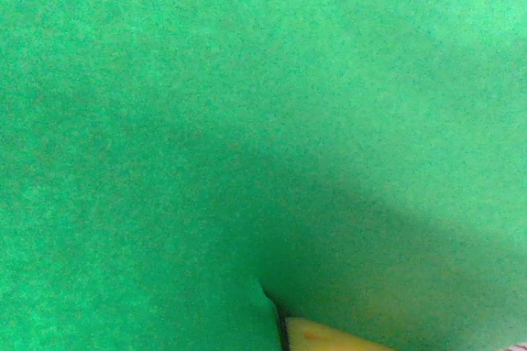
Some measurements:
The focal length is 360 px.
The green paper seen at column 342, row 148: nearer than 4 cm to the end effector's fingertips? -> no
